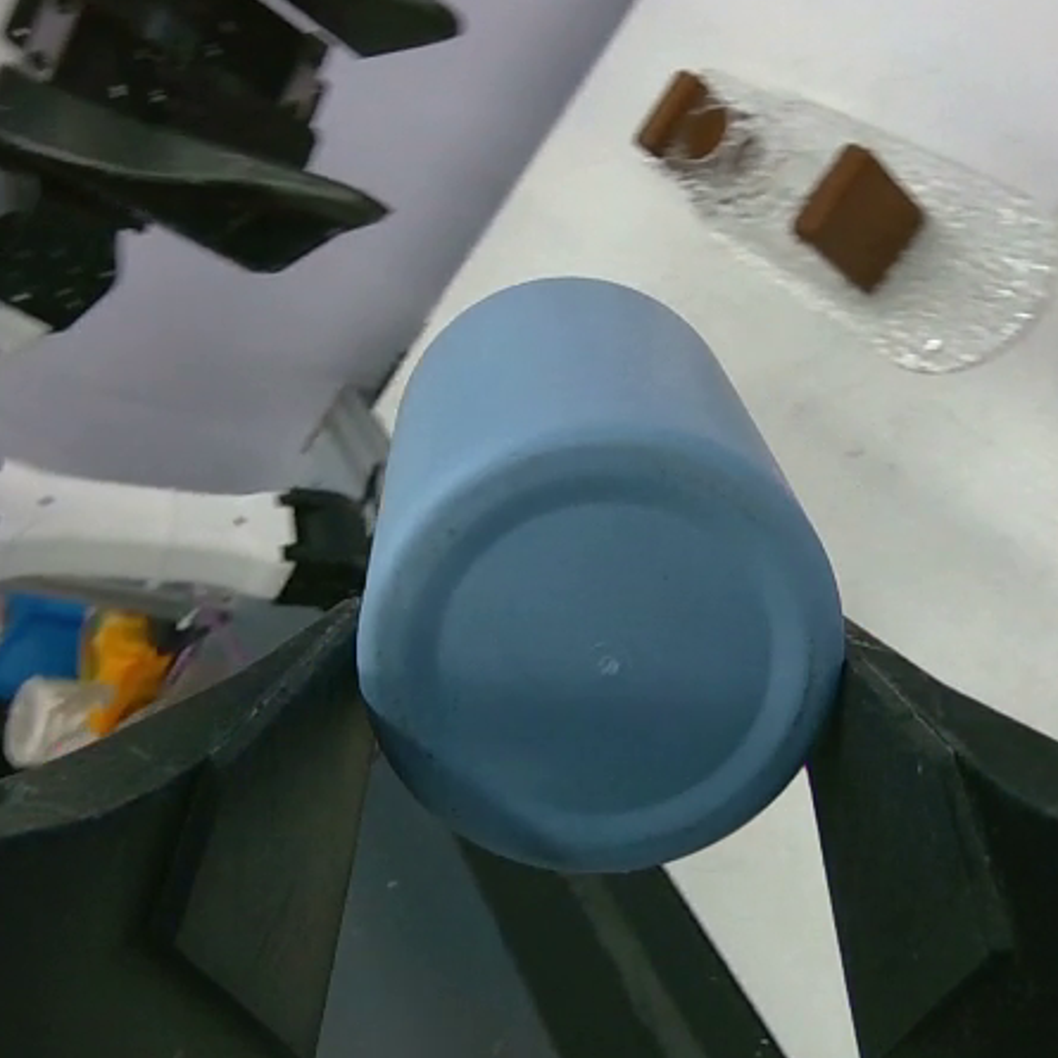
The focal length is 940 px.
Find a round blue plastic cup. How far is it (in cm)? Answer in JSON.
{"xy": [605, 633], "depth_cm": 11.3}
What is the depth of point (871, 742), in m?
0.107
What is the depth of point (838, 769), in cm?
12.1
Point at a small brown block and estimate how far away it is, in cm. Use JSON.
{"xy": [859, 217], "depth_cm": 53.8}
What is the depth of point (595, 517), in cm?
10.9
